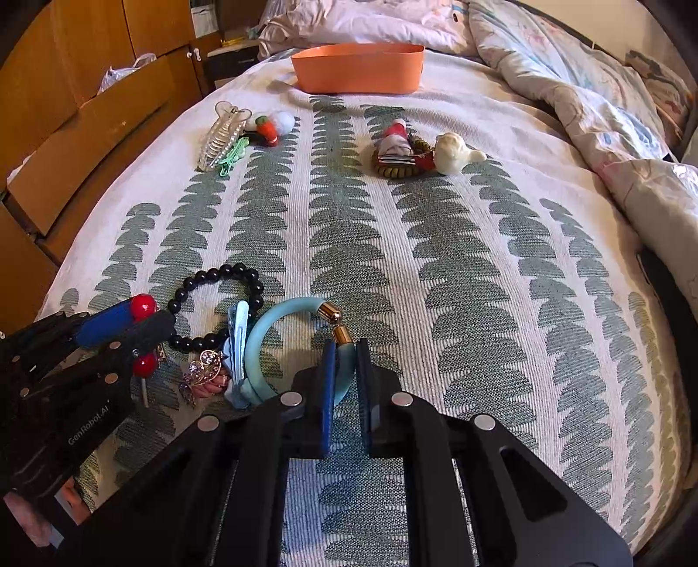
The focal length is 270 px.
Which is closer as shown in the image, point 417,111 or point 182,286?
point 182,286

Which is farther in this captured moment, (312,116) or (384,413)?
(312,116)

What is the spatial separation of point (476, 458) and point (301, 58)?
44.3 centimetres

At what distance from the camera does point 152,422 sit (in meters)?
0.111

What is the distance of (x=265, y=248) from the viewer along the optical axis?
0.580ft

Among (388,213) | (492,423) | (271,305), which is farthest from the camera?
(388,213)

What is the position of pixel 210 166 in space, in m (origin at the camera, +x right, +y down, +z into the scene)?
(-0.134, -0.114, 0.231)

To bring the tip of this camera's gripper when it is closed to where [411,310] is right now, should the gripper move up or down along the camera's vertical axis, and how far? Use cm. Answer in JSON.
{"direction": "up", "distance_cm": 2.1}

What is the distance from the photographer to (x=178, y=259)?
17.3 centimetres

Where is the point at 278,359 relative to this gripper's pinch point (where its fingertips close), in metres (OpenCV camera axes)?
(-0.036, 0.006, 0.009)

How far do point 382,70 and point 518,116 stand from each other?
21.6cm

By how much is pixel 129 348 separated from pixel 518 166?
1.063ft

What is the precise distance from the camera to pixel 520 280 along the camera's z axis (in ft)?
0.437

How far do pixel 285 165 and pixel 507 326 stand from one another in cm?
21.3

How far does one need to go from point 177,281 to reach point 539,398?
233 millimetres

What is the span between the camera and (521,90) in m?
0.386

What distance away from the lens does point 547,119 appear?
0.979 ft

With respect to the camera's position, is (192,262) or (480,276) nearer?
(480,276)

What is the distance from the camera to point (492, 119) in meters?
0.280

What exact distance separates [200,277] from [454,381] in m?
0.164

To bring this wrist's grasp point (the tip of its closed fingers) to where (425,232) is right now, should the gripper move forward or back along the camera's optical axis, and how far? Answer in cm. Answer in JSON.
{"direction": "forward", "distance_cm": 3.4}

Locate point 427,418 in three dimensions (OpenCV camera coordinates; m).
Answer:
(0.024, 0.040, 0.068)

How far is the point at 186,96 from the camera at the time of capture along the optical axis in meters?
1.027

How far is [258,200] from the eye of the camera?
0.201m

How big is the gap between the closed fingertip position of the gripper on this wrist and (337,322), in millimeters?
18

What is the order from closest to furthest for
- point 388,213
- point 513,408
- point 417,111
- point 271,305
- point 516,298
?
point 513,408 → point 516,298 → point 271,305 → point 388,213 → point 417,111

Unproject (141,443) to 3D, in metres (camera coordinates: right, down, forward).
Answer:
(-0.118, 0.095, 0.101)
